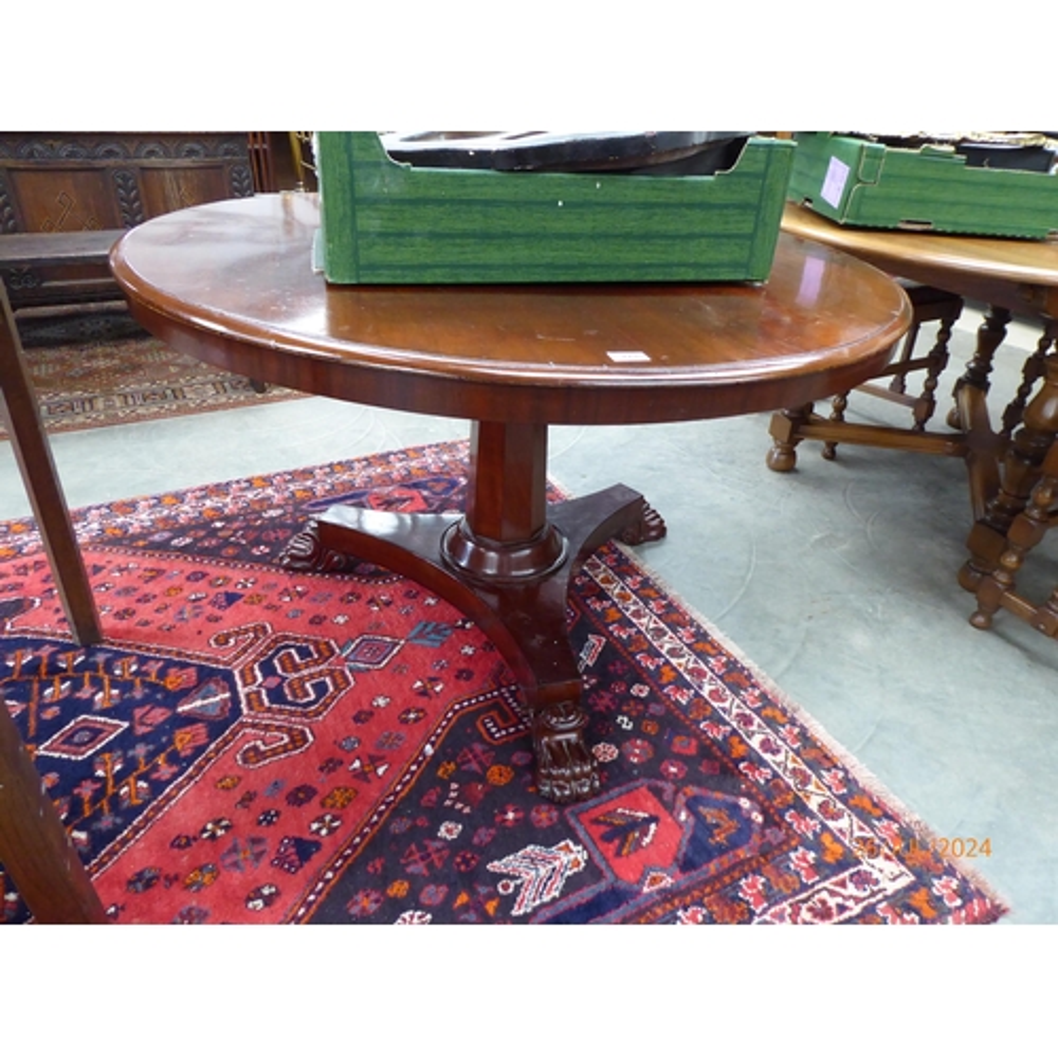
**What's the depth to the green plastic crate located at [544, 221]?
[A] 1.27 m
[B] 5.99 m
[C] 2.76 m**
[A] 1.27 m

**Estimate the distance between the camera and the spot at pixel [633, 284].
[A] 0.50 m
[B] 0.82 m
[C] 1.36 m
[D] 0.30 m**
[C] 1.36 m

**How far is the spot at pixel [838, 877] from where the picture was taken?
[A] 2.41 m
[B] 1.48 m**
[B] 1.48 m

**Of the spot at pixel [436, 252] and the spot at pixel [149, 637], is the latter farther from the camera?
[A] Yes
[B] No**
[A] Yes

